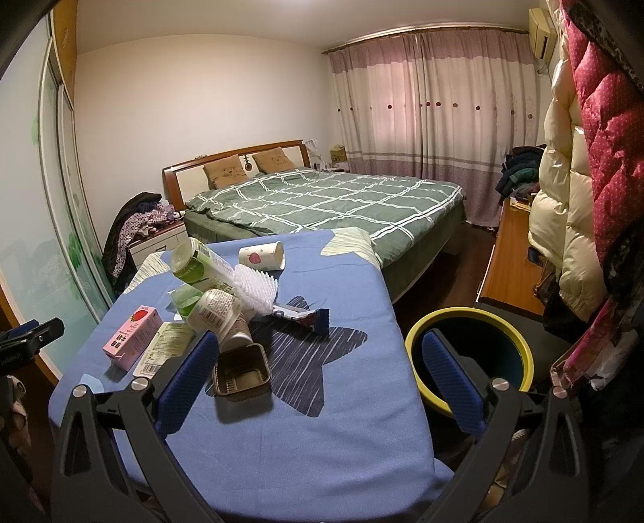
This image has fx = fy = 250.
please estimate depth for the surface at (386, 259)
about 98.2 cm
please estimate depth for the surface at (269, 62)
about 244.2 cm
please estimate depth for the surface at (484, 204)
about 237.9 cm
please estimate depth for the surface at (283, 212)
about 160.6 cm
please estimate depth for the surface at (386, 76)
about 254.3 cm
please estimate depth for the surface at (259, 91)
about 251.2 cm
